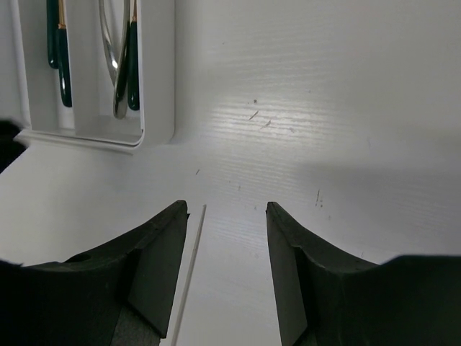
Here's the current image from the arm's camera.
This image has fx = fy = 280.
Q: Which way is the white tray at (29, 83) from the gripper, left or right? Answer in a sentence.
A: The lateral correction needed for the white tray at (29, 83) is to the left.
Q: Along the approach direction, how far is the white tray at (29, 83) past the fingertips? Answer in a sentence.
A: Measured along the approach axis, the fingertips are short of the white tray at (29, 83) by 7.7in.
